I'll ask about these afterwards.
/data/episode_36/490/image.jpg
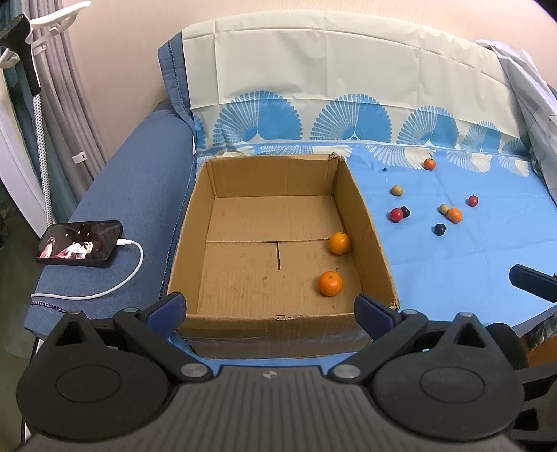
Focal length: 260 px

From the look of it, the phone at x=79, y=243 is 29.7 cm from the camera.
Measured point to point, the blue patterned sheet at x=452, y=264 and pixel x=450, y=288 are 6.5 cm apart.
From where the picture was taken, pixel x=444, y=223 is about 52.3 cm away.
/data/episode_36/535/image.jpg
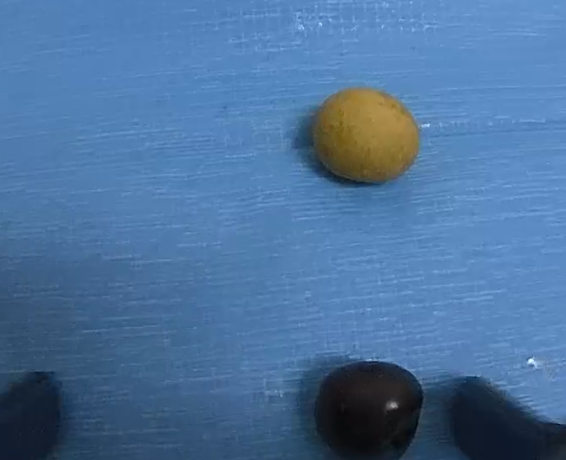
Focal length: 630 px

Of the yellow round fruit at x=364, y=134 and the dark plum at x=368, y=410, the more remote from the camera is the yellow round fruit.
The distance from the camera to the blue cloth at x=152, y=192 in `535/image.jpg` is 17.2 cm.
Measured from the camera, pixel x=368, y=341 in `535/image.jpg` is 15.7 cm away.
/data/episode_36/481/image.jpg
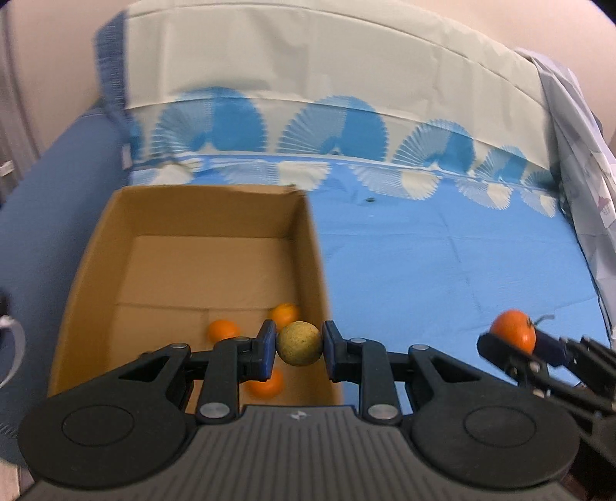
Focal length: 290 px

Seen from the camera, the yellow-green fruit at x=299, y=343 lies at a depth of 12.9 cm.
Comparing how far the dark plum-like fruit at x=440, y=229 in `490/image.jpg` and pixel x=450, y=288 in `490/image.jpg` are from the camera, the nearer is pixel x=450, y=288 in `490/image.jpg`.
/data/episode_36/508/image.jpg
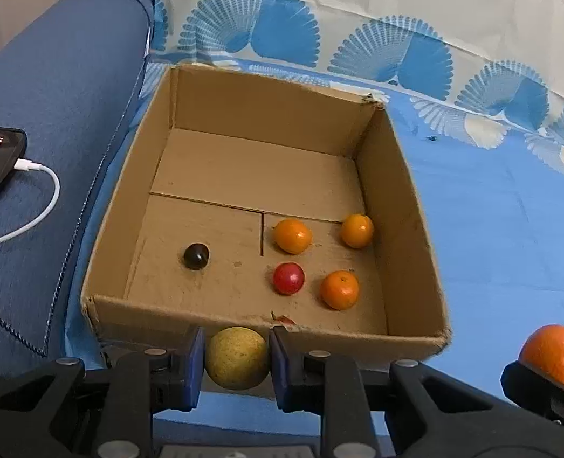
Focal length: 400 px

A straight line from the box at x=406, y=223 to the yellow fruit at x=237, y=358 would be 30.7 cm long.
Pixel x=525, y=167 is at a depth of 71.8 cm.
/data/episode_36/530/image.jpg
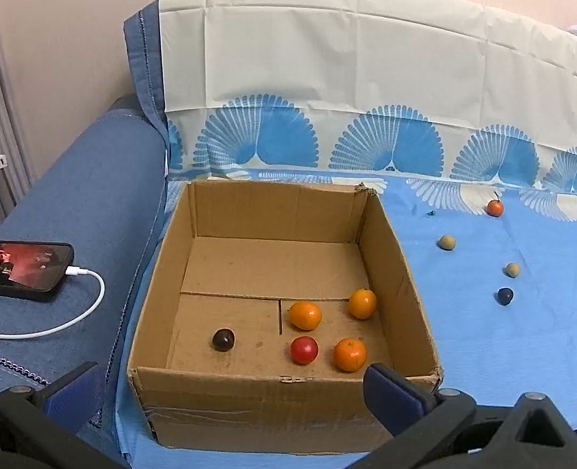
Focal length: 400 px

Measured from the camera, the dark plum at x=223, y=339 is 43.9 cm away.
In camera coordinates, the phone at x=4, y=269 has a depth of 32.9 cm.
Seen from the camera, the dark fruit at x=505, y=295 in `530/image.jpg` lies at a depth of 57.0 cm.
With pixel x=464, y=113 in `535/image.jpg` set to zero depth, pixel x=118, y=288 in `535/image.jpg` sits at -2.9 cm.
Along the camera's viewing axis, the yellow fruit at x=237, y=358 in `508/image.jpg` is 12.8 cm out.
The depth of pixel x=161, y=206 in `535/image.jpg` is 17.0 cm.
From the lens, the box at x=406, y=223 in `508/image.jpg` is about 39.7 cm away.
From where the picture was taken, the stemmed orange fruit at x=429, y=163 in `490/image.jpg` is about 65.1 cm away.
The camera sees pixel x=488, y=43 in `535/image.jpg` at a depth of 20.2 cm.
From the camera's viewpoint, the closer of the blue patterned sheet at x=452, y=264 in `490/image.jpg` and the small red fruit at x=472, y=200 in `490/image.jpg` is the blue patterned sheet.
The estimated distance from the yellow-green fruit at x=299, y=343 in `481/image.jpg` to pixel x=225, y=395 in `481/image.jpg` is 6.6 cm.
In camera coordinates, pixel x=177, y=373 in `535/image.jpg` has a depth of 15.1 cm.
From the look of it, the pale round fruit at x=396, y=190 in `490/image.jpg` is 58.4 cm from the camera.
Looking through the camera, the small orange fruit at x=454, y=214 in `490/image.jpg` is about 51.4 cm away.
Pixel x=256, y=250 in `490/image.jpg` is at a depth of 46.7 cm.
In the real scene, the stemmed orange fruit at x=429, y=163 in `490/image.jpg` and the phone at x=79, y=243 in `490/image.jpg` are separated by 85.3 cm, point to point.
